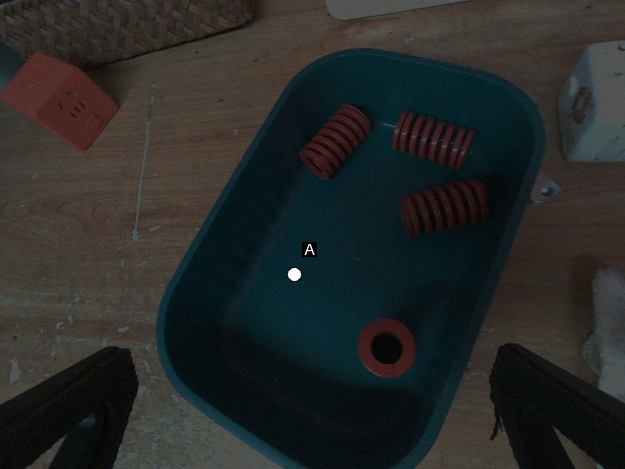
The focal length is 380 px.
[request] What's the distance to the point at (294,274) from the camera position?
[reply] around 27.4 centimeters
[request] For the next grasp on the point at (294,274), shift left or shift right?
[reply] left
